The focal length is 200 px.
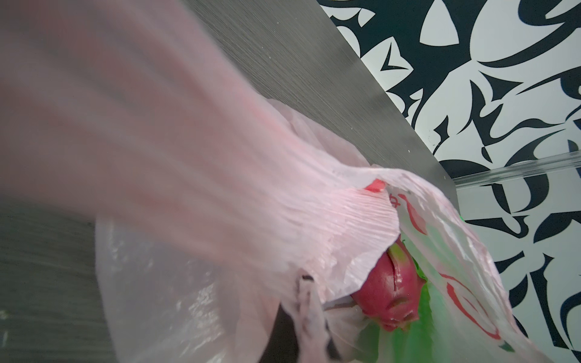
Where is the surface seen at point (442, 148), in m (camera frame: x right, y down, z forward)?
(0.528, -0.090, 0.724)

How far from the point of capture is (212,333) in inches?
5.53

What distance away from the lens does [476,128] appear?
2.088 ft

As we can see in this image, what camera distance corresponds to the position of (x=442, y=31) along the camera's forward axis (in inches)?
17.82

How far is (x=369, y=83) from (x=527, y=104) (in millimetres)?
456

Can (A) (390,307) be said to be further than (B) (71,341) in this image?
Yes

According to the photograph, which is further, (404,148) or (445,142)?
(445,142)

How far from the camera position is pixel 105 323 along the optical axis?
0.125m

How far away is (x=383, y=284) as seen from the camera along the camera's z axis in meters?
0.187

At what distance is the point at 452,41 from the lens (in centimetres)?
46.5

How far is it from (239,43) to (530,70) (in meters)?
0.680

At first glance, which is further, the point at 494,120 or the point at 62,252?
the point at 494,120

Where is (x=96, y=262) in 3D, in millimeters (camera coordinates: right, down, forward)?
(-124, 51, 126)

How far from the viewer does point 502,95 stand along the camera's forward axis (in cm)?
54.2

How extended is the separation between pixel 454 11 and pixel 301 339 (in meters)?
0.613

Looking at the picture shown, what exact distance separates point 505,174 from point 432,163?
0.312 meters

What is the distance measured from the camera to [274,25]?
30.7cm

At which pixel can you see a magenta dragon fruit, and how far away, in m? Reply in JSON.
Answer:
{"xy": [390, 291], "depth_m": 0.187}
